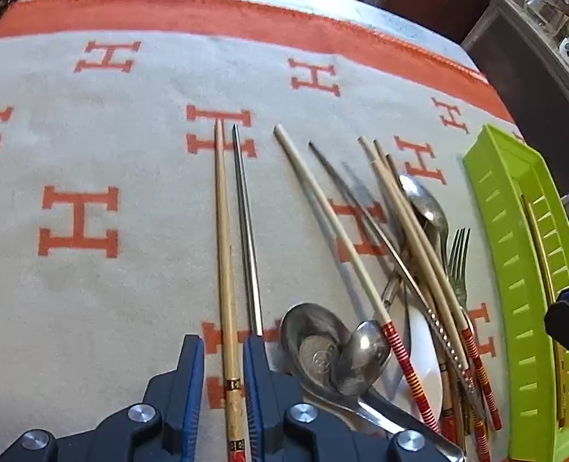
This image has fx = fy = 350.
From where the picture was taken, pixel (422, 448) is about 6 cm away.
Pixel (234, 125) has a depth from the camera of 24 cm.
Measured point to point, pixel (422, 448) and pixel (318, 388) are 11 cm apart.
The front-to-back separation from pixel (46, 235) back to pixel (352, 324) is 4 cm.
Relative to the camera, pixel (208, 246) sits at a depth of 19 cm.
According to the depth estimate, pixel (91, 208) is 18 cm from the camera.
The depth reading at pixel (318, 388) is 17 cm.
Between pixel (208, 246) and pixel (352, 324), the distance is 10 cm.
